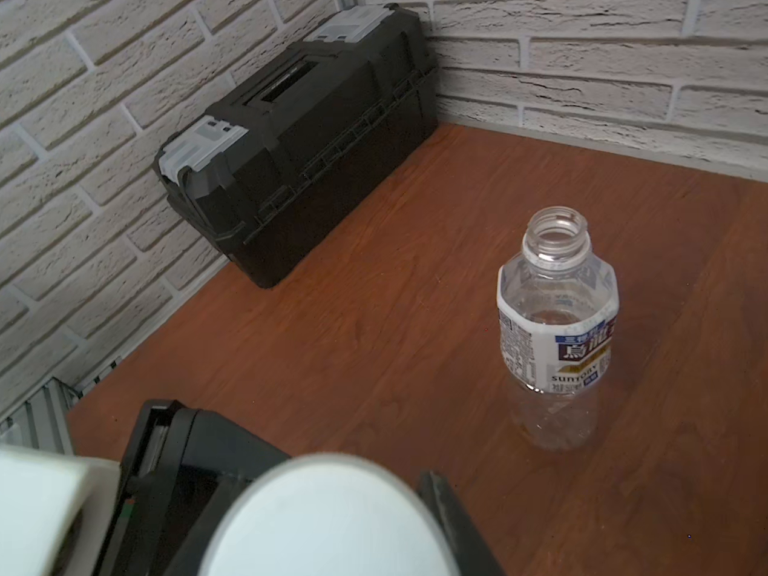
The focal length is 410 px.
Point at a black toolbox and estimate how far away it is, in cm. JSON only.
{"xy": [285, 154], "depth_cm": 50.1}
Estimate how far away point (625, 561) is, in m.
0.279
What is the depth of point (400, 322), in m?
0.467
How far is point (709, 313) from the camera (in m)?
0.361
